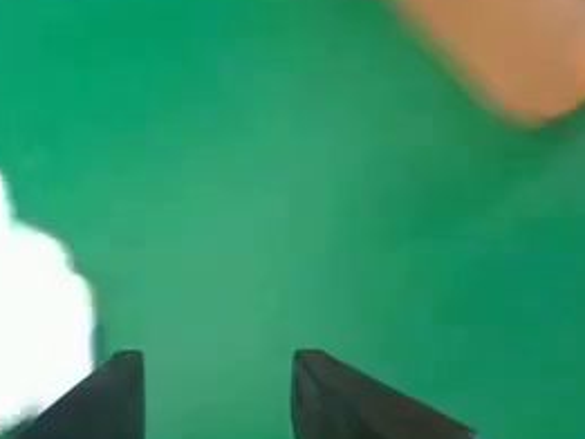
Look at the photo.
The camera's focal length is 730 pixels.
[request] Estimate depth: point (243, 66). In cm, please. Reply in plain English.
[reply] Point (243, 66) has a depth from the camera of 26.6 centimeters.
[request] How far back from the lens is point (171, 184)? In cm, please. Reply in plain English.
[reply] The estimated depth of point (171, 184) from the camera is 24.5 centimeters.
[request] Camera-to-point (193, 316) range? In cm, please. Reply in plain English.
[reply] The distance between the lens and point (193, 316) is 22.9 centimeters.
[request] Report the point-to-point distance between point (171, 184) and point (193, 316). In cm, please. Reply in plain English.
[reply] The distance of point (171, 184) from point (193, 316) is about 4.7 centimeters.
